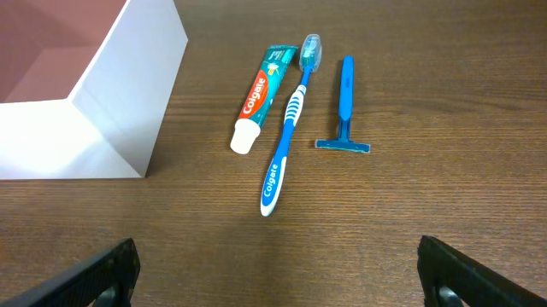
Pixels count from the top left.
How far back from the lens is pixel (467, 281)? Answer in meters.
0.070 m
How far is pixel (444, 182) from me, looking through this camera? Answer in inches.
8.1 in
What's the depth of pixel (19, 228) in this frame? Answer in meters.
0.218 m
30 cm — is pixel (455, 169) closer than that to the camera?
Yes
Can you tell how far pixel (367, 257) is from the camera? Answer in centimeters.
18.1 cm
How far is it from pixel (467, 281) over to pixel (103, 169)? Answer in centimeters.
23.8 cm
